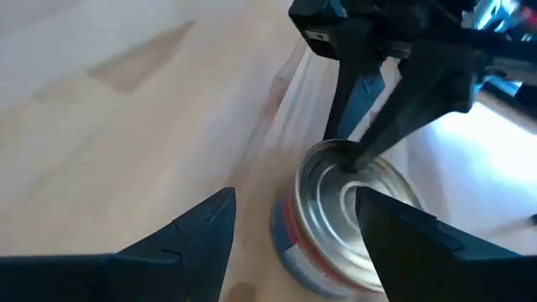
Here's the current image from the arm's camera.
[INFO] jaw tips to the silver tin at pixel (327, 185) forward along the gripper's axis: 4.4 cm
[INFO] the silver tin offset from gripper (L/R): Right by 2.0 cm
